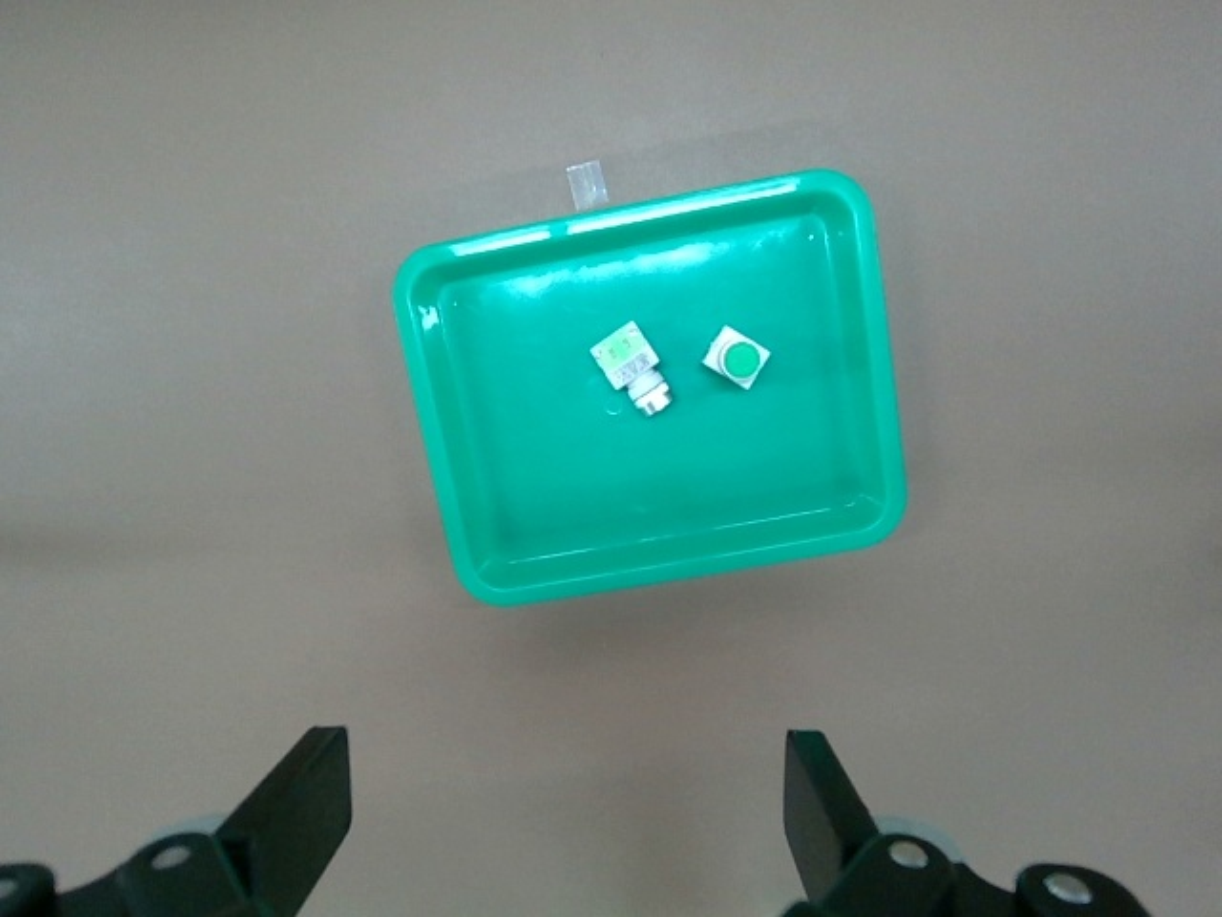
What translation vector, in millimeters, points from the camera to the green button? Axes: x right, y down, z forward. -> (86, -73, 519)
